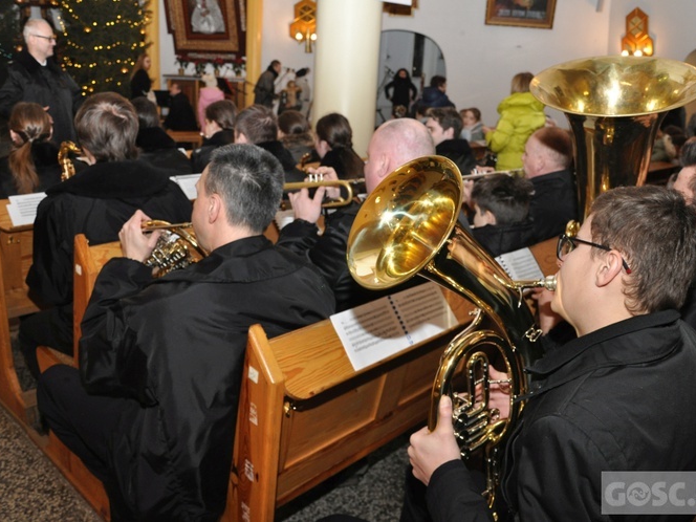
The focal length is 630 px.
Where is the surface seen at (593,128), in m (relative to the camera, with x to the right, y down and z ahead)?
(1.13, -0.61, 2.88)

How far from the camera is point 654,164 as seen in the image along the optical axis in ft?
26.6

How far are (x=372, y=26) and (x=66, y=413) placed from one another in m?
5.04

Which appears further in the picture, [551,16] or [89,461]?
[551,16]

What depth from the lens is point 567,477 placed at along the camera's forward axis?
120 cm

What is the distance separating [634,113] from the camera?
2.82 metres

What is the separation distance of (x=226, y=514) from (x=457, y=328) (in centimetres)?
110

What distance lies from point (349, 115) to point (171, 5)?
6.44 meters

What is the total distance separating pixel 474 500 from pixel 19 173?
3.01 metres

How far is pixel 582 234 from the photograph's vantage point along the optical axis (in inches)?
60.4

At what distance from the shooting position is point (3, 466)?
9.58ft

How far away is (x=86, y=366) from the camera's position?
82.0 inches

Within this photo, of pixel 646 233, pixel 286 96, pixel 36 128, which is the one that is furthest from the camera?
pixel 286 96

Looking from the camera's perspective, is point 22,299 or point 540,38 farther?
point 540,38

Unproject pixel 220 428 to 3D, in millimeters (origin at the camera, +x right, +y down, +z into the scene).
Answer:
(-407, 535, 2006)

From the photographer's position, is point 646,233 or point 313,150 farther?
point 313,150

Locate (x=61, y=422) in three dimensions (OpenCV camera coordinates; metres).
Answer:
(-1.16, 0.66, 2.54)

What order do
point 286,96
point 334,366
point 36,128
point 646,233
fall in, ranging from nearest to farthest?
point 646,233, point 334,366, point 36,128, point 286,96

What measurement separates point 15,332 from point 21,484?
180 centimetres

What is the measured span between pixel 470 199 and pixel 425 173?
1.80 meters

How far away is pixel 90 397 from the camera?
242cm

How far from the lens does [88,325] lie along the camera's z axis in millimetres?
2158

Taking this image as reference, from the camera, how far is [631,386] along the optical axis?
50.5 inches
